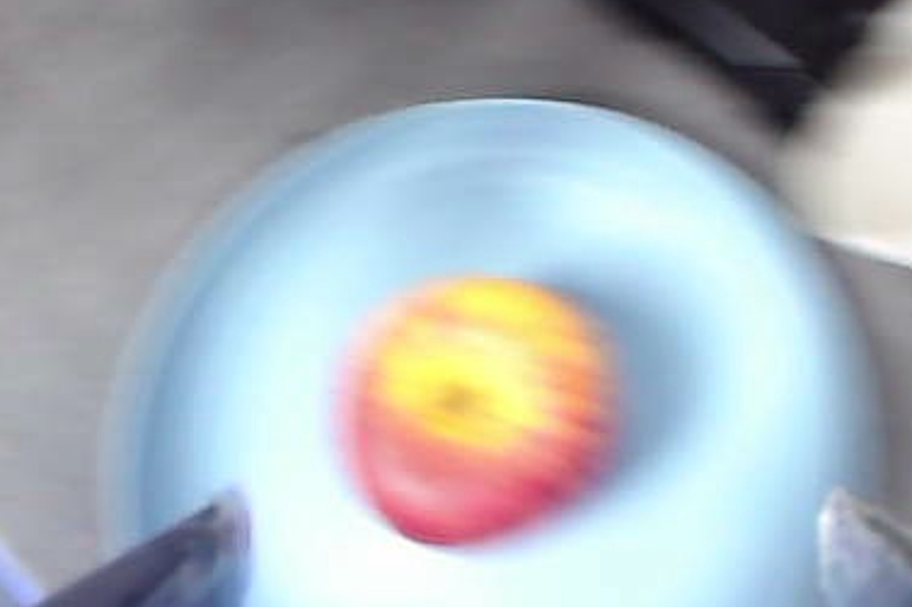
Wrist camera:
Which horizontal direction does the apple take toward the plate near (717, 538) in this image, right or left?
Right

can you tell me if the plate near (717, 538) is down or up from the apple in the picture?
Down

